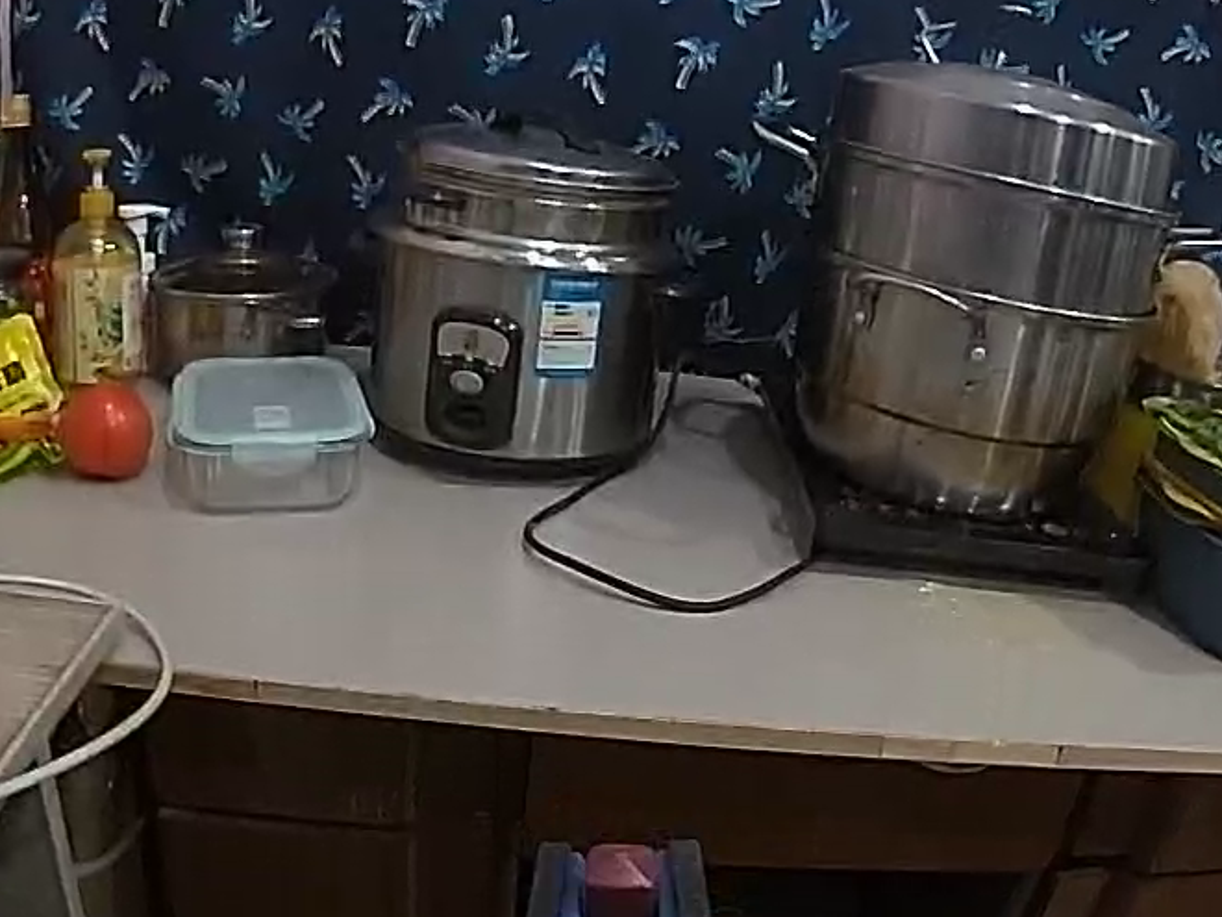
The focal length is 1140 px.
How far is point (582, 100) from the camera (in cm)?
102.7
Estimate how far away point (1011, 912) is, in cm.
89.8
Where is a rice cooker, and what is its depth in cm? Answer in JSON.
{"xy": [526, 249], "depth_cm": 81.5}
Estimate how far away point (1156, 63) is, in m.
0.998
